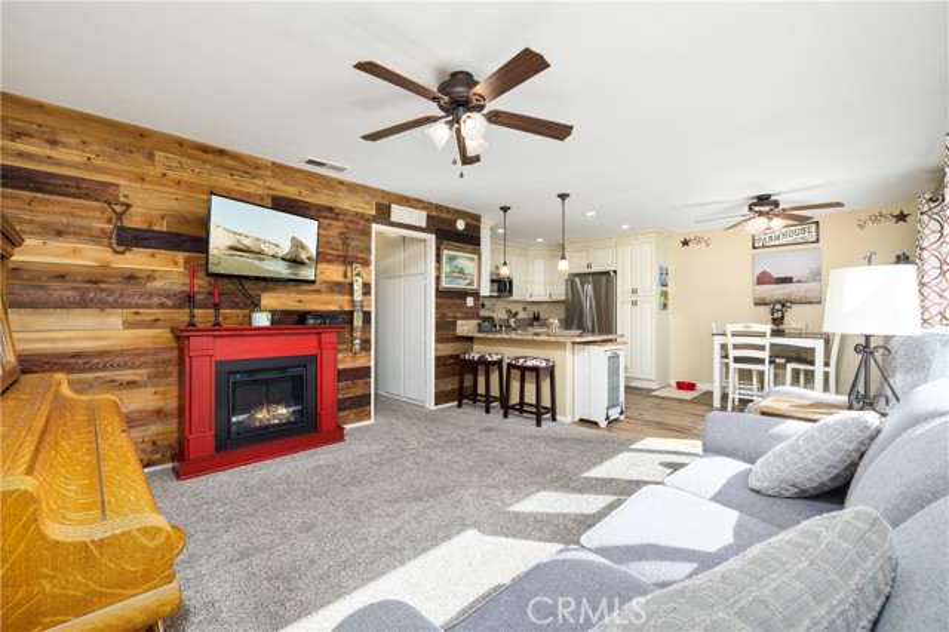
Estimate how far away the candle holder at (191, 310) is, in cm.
290.8
